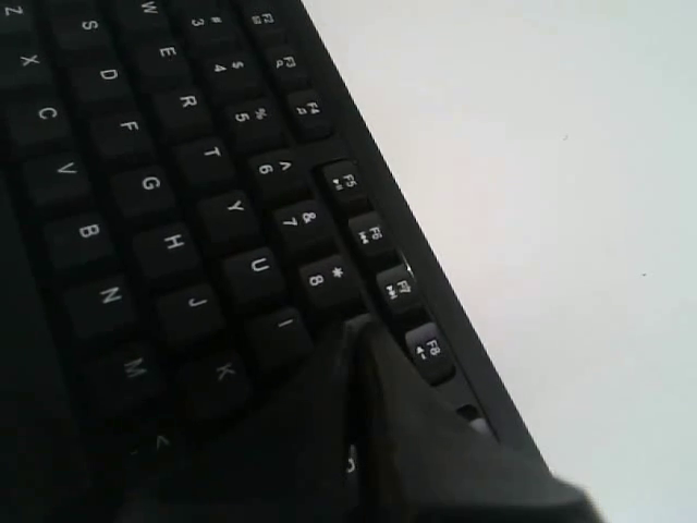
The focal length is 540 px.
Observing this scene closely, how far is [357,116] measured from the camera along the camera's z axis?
0.613 ft

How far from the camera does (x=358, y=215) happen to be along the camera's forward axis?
6.59 inches

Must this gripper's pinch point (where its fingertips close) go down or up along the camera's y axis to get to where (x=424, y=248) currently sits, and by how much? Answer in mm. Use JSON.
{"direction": "up", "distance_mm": 31}

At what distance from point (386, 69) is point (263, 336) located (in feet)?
0.439

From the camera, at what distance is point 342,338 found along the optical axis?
0.105 meters

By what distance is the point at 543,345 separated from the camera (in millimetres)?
196

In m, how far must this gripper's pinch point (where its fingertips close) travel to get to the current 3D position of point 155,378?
0.050

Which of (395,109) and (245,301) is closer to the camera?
(245,301)

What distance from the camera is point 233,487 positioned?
2.14 inches

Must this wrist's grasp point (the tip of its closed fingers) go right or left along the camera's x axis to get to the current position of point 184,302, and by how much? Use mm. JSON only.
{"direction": "left", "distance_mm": 44}

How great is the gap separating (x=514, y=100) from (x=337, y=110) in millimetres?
100

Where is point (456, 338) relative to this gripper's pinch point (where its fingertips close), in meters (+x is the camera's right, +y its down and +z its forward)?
(0.031, -0.004, 0.041)

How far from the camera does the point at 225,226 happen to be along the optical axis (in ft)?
0.502

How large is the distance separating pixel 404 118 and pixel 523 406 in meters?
0.118

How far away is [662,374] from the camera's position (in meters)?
0.208

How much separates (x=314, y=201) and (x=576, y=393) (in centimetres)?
11.7

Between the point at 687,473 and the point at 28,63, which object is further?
the point at 687,473

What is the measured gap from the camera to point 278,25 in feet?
0.623

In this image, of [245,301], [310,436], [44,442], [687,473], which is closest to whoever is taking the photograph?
[310,436]

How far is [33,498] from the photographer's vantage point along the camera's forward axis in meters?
0.116

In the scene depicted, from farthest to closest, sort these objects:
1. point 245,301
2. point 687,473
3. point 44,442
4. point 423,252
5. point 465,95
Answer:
point 465,95
point 687,473
point 423,252
point 245,301
point 44,442

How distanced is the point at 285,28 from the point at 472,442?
6.39 inches

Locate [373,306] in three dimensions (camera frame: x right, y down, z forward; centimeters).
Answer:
(0.7, 2.0, 15.8)

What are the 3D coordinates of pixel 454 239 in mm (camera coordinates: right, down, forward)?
(40, 0, 203)

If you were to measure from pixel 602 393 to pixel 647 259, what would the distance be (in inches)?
2.67

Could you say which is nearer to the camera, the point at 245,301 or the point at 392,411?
the point at 392,411

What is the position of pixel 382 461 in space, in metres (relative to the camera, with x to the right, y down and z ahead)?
(0.004, 0.027, 0.065)
